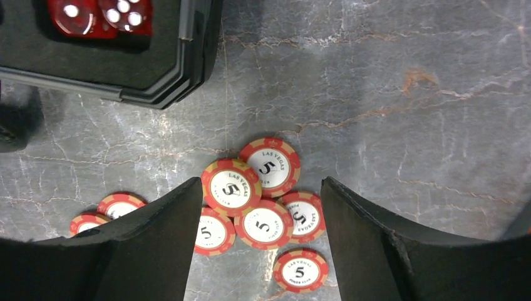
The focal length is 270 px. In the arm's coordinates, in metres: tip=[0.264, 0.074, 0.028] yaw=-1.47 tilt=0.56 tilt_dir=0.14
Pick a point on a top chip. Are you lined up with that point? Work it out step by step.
Top chip: pixel (268, 153)
Where the gripper would land: (262, 168)
Gap right in the image ≈ 0.003 m
Gap up in the image ≈ 0.010 m
Image right, in the arm's axes = (cos(yaw), sin(yaw)) = (cos(-1.47), sin(-1.47)) = (0.101, -0.995)
Image up, in the arm's axes = (-sin(yaw), cos(yaw)) = (0.995, 0.101)
Move = gap right × image right + gap up × image up = 0.003 × (0.101, -0.995) + 0.010 × (0.995, 0.101) = (0.010, -0.002) m
Target = tip + move = (0.264, 0.074) + (0.010, -0.002) = (0.274, 0.072) m
Length of the move = √(0.010² + (-0.002)²) = 0.010 m
Lined up (within 0.02 m)? 0.010 < 0.02, so yes
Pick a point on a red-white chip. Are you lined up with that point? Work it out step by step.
Red-white chip: pixel (120, 203)
Where the gripper would land: (262, 168)
Gap right in the image ≈ -0.095 m
Gap up in the image ≈ -0.027 m
Image right, in the arm's axes = (cos(yaw), sin(yaw)) = (cos(-1.47), sin(-1.47)) = (0.101, -0.995)
Image up, in the arm's axes = (-sin(yaw), cos(yaw)) = (0.995, 0.101)
Move = gap right × image right + gap up × image up = -0.095 × (0.101, -0.995) + (-0.027) × (0.995, 0.101) = (-0.036, 0.092) m
Target = tip + move = (0.264, 0.074) + (-0.036, 0.092) = (0.228, 0.166) m
Length of the move = √((-0.036)² + 0.092²) = 0.099 m
Lined up (within 0.02 m)? 0.099 ≥ 0.02, so no
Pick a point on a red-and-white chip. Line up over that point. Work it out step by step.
Red-and-white chip: pixel (216, 232)
Where the gripper would land: (262, 168)
Gap right in the image ≈ -0.032 m
Gap up in the image ≈ -0.048 m
Image right, in the arm's axes = (cos(yaw), sin(yaw)) = (cos(-1.47), sin(-1.47)) = (0.101, -0.995)
Image up, in the arm's axes = (-sin(yaw), cos(yaw)) = (0.995, 0.101)
Move = gap right × image right + gap up × image up = -0.032 × (0.101, -0.995) + (-0.048) × (0.995, 0.101) = (-0.051, 0.027) m
Target = tip + move = (0.264, 0.074) + (-0.051, 0.027) = (0.213, 0.101) m
Length of the move = √((-0.051)² + 0.027²) = 0.058 m
Lined up to begin with (within 0.02 m)? 0.058 ≥ 0.02, so no
